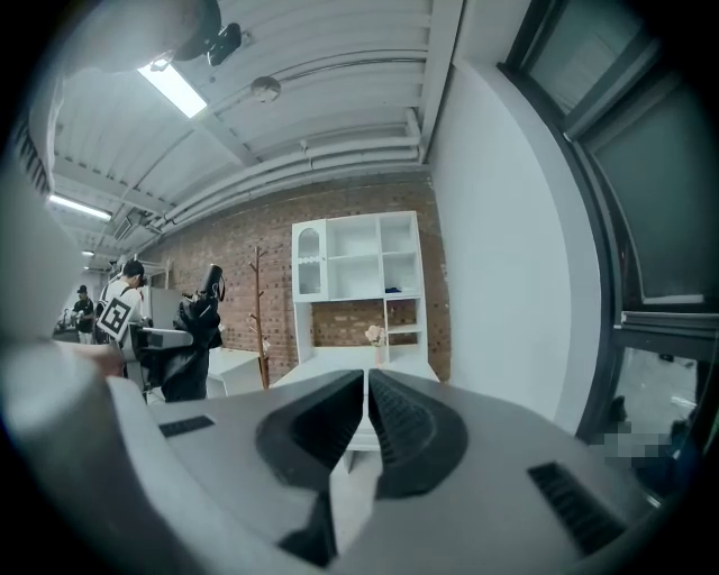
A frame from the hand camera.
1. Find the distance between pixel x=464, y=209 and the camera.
Approx. 105 cm
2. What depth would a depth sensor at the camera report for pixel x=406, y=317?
Approx. 150 cm
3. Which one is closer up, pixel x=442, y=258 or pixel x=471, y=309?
Pixel x=471, y=309
